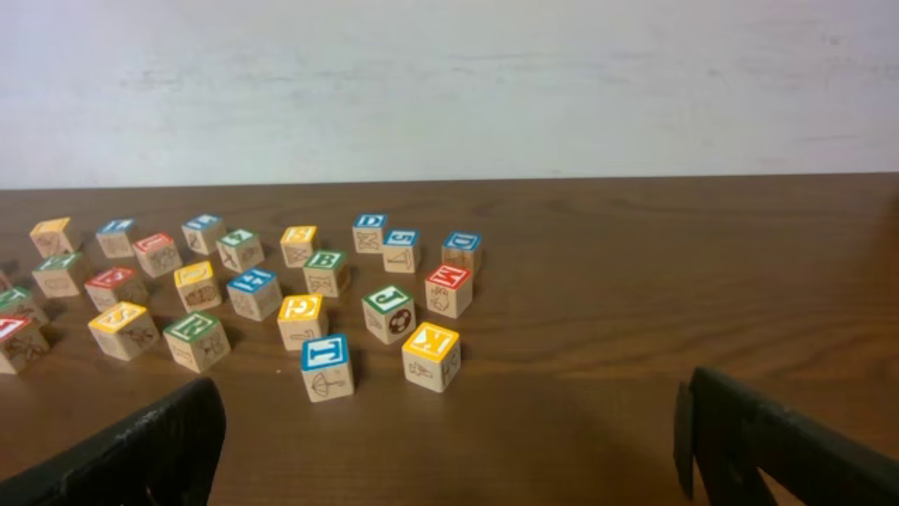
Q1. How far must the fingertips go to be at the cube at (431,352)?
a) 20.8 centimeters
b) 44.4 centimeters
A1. a

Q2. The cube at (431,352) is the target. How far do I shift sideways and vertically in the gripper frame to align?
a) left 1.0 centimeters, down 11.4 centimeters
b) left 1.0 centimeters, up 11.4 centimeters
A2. a

